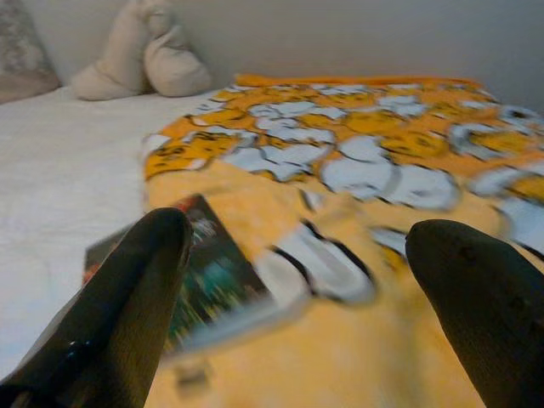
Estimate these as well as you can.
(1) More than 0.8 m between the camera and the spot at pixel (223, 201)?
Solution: no
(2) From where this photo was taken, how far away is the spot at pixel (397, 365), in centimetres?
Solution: ~18.9 cm
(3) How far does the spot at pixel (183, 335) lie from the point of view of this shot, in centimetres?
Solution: ~20.8 cm
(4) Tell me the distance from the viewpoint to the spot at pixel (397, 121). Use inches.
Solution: ~28.4 in
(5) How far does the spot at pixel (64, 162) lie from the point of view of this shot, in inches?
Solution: ~25.2 in
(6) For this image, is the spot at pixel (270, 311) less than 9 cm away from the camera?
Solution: no
